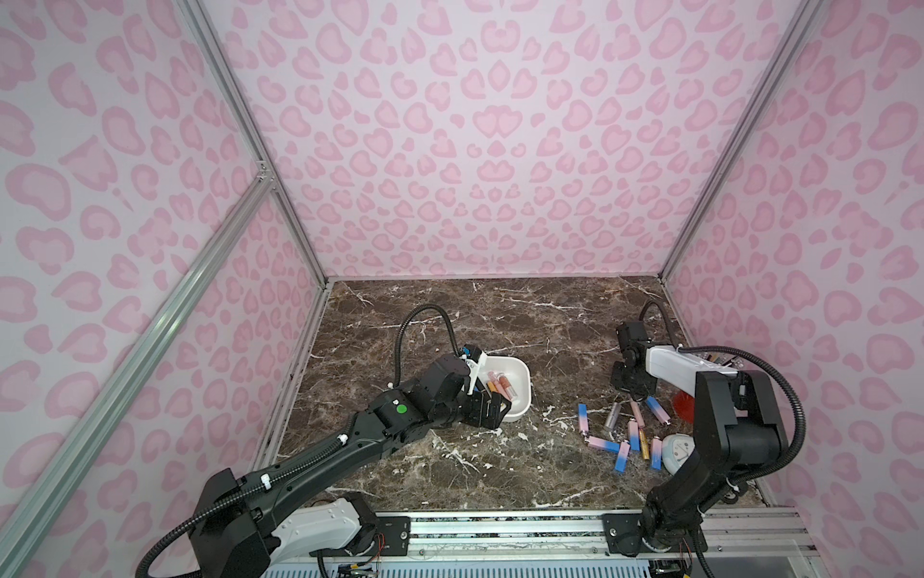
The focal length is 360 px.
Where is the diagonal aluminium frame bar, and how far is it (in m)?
(194, 280), 0.688 m
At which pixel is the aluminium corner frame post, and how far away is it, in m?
(249, 122), 0.850 m
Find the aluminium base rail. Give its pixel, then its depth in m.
(721, 534), 0.760 m
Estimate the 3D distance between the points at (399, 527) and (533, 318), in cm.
66.4
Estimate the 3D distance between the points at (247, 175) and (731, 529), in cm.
137.5
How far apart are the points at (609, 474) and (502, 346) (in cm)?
42.2
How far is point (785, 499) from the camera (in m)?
0.81
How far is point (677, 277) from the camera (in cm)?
122.9
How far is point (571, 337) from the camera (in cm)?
107.9
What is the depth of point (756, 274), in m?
0.89
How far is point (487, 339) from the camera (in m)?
1.08
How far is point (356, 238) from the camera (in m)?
1.15
